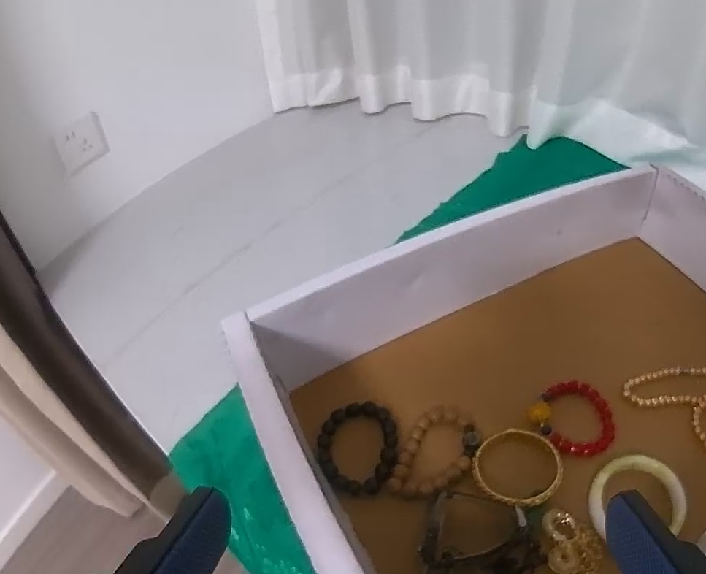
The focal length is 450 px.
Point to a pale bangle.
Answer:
(674, 483)

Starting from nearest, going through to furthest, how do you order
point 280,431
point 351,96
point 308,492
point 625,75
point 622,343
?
point 308,492
point 280,431
point 622,343
point 625,75
point 351,96

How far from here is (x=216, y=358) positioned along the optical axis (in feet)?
1.450

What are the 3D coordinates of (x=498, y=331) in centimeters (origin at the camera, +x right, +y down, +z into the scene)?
(13.1, 3.8, 39.1)

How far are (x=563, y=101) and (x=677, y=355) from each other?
0.454 metres

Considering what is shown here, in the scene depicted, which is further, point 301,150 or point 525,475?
point 301,150

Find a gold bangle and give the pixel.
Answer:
(518, 469)

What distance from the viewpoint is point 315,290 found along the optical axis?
0.334m

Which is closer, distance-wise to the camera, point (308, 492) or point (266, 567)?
point (308, 492)

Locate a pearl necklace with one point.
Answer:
(677,400)

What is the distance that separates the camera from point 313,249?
55.3cm

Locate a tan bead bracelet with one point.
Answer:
(438,458)

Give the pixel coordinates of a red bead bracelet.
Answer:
(577, 418)

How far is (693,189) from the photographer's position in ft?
1.216

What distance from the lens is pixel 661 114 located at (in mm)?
528

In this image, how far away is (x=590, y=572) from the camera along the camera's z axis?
0.219 metres

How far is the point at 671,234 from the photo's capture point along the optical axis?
0.413 meters

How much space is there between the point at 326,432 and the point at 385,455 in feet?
0.173

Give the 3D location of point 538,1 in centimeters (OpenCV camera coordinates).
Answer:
(26.1, -46.2, 55.7)

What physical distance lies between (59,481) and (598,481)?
4.152ft

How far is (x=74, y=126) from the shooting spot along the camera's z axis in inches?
26.12

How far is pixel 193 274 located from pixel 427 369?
33.9cm

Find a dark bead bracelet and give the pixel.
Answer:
[358,448]
